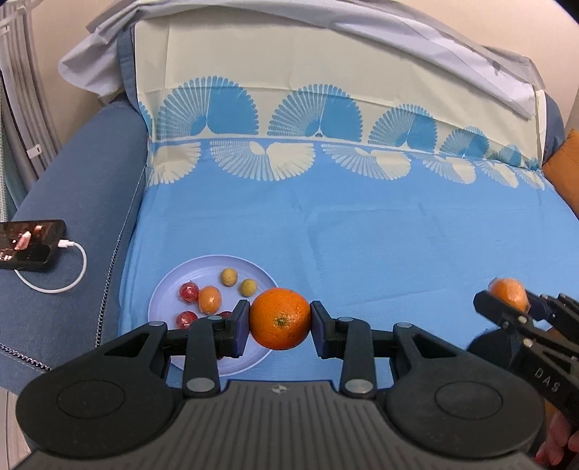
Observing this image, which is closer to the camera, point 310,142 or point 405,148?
point 310,142

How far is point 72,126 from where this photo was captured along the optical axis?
718 millimetres

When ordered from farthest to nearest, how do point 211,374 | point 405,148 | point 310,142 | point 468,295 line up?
point 405,148 → point 310,142 → point 468,295 → point 211,374

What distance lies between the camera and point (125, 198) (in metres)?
0.460

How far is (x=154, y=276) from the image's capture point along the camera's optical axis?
0.416m

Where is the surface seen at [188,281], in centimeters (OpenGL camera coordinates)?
(-15.1, -6.5, -41.6)

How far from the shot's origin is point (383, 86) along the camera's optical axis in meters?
0.652

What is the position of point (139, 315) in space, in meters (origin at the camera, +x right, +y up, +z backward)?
(-0.215, -0.113, -0.358)

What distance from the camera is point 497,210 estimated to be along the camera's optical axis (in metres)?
0.628

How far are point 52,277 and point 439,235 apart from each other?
2.338 feet

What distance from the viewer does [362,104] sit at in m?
0.681

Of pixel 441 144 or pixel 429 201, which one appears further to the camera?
pixel 441 144

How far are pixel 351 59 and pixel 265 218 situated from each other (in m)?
0.507

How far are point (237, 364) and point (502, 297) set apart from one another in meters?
0.318

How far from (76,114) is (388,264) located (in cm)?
110.9

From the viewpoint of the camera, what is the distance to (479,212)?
0.614 metres

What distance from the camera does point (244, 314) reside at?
0.125 meters

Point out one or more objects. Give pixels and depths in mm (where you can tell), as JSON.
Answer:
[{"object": "phone", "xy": [30, 244]}, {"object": "pale plate", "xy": [202, 266], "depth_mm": 430}, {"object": "blue sheet", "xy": [362, 223], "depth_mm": 550}]
